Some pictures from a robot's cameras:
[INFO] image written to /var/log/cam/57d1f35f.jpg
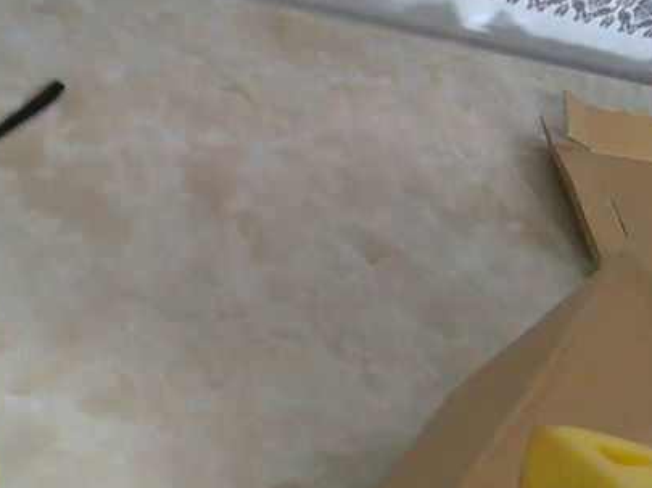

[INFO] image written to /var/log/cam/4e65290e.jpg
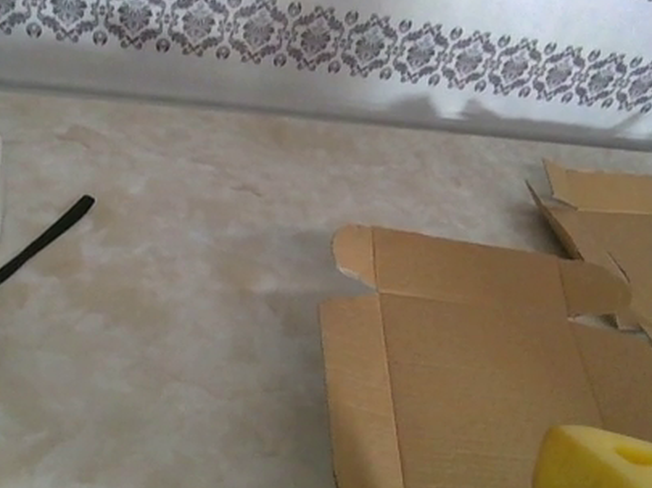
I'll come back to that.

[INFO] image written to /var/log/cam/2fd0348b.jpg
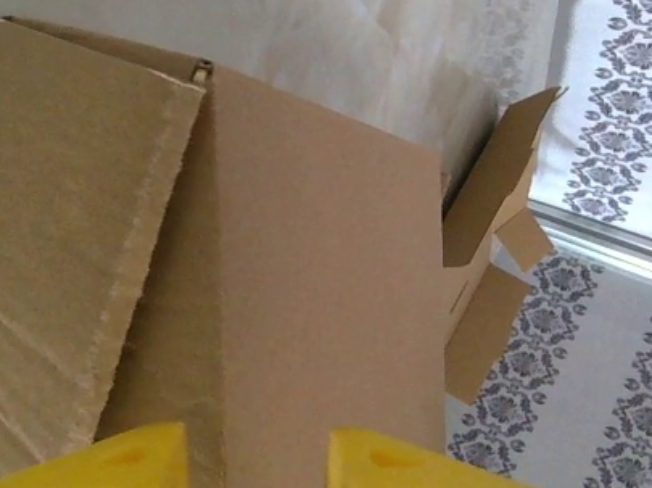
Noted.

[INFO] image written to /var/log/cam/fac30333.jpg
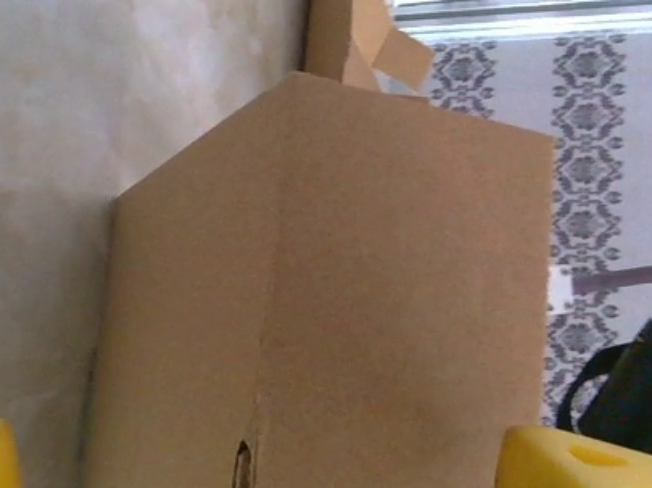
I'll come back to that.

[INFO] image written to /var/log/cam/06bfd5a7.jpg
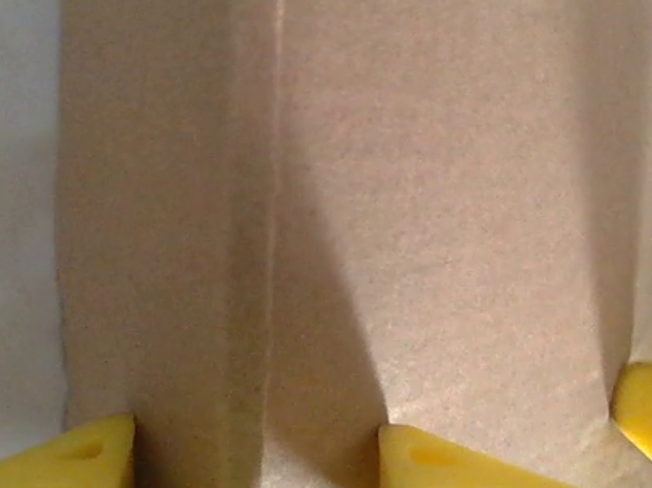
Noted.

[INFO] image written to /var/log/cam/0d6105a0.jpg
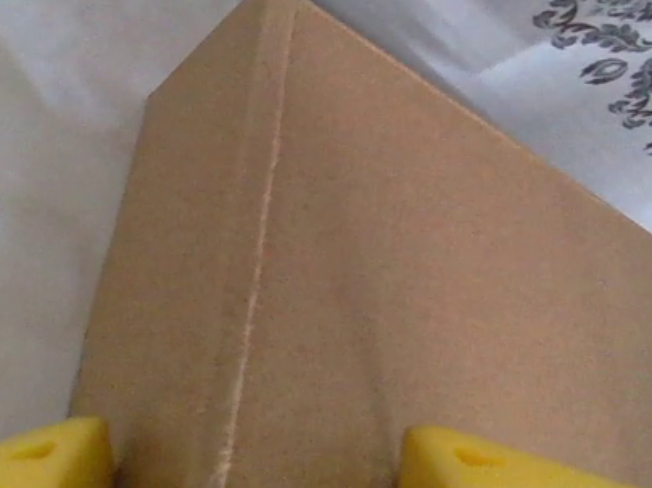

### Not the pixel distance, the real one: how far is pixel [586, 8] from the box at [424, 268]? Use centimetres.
13.9 cm.

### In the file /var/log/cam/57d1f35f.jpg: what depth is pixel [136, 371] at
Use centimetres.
36.0 cm.

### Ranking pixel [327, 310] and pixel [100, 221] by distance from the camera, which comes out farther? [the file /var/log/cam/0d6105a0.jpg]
Pixel [100, 221].

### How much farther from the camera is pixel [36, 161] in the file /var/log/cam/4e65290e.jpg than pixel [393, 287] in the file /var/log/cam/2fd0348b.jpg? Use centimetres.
31.6 cm.

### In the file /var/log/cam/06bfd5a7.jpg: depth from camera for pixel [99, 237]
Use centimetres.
8.8 cm.

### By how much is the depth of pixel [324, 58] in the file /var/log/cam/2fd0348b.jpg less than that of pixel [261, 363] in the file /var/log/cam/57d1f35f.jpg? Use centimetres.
16.6 cm.

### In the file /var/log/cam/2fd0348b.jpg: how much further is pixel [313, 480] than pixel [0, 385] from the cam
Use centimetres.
2.2 cm.

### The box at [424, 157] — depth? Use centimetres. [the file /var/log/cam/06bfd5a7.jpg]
8.9 cm.

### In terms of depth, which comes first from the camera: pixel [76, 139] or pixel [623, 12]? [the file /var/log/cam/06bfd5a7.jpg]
Pixel [76, 139].

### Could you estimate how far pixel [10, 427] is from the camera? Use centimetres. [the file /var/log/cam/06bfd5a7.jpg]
9.8 cm.

